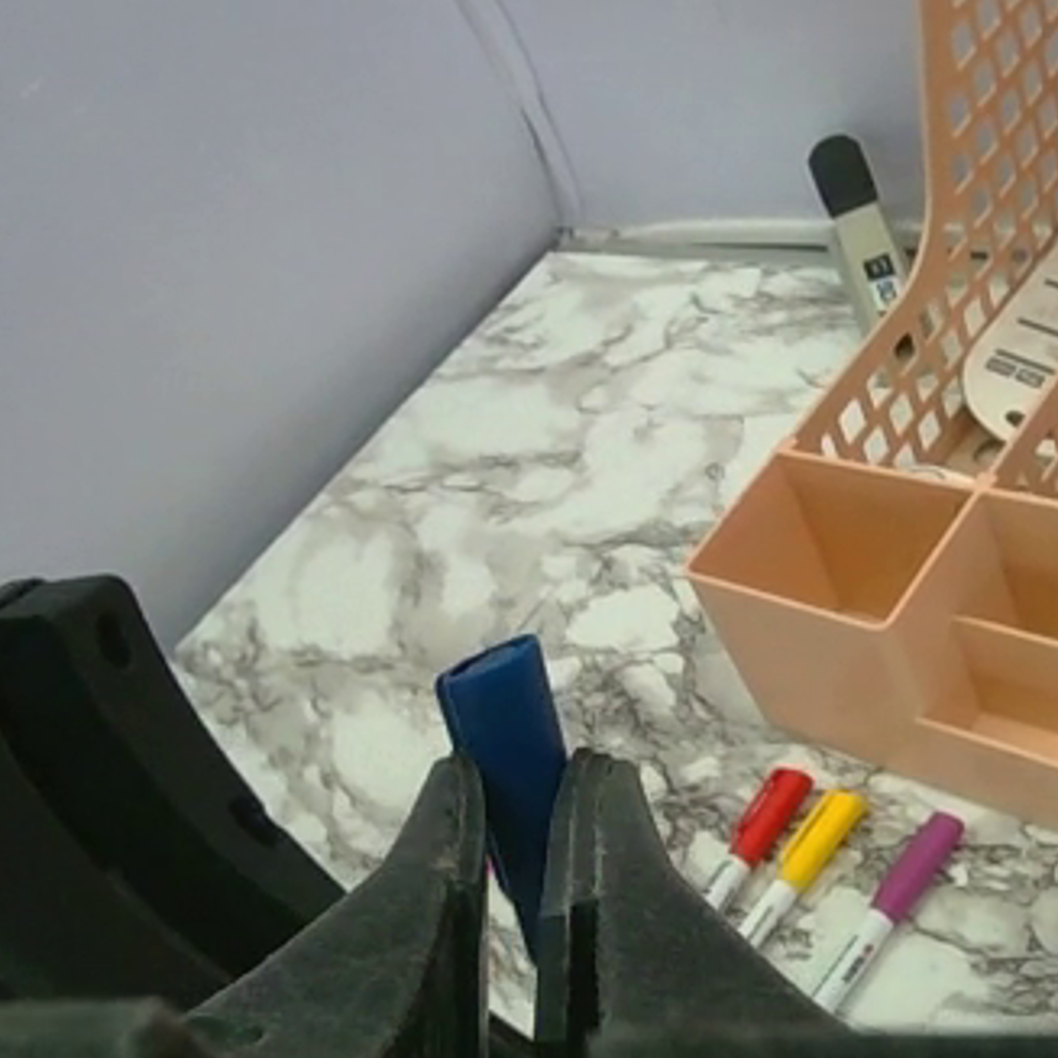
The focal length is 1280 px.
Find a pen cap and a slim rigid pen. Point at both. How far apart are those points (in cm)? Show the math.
Pen cap: pixel (836, 813), depth ≈ 44.4 cm
Slim rigid pen: pixel (917, 871), depth ≈ 41.7 cm
Difference across the image ≈ 2.6 cm
Depth difference = 44.4 - 41.7 = 2.7 cm
Straight-line distance = sqrt(difference across the image^2 + depth difference^2) = sqrt(2.6^2 + 2.7^2) = 3.7 cm
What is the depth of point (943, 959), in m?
0.404
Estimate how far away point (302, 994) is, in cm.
8.1
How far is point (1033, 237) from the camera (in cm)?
55.4
